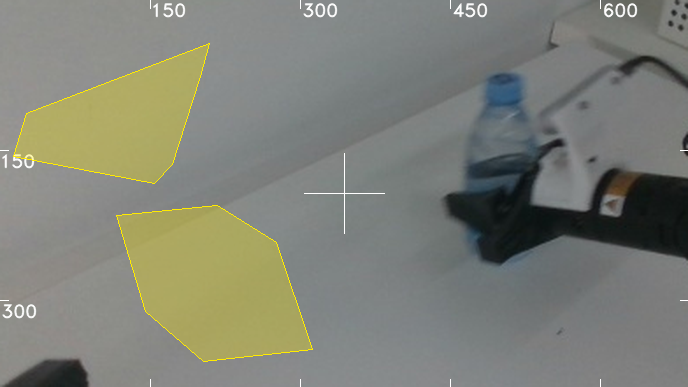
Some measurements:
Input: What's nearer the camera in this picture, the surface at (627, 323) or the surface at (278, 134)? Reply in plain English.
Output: Pretty sure it's the surface at (627, 323).
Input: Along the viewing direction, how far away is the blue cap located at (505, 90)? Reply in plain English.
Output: It's 0.640 meters away.
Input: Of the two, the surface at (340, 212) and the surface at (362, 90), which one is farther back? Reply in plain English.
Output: That would be the surface at (362, 90).
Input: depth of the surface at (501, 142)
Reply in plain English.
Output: Roughly 0.640 meters from the viewpoint.
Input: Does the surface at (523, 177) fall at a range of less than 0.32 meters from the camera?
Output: Nope
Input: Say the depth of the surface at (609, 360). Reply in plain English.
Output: Looks like 0.598 meters.
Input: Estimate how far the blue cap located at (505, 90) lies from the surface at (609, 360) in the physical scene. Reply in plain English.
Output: 0.228 meters or so.
